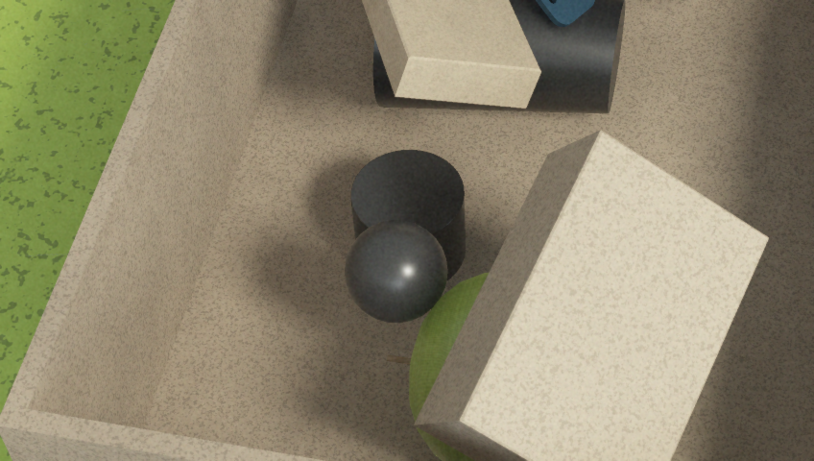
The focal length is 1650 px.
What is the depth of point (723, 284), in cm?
57.7
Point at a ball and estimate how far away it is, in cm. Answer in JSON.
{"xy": [395, 271], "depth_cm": 61.7}
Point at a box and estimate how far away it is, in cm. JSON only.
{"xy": [594, 315], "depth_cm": 55.8}
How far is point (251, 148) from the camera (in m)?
0.770
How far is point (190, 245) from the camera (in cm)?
70.9
